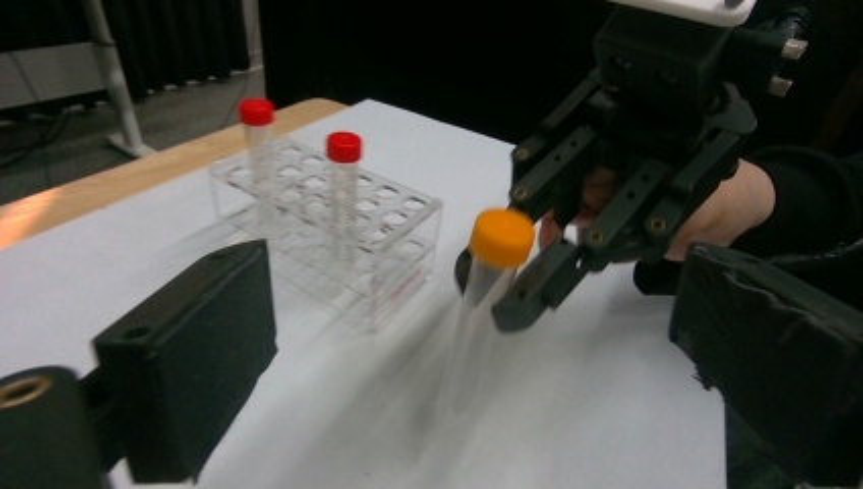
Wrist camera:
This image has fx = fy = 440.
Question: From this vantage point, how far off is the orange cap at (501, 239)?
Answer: 14.7 cm

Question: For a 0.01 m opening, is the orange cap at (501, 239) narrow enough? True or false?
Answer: False

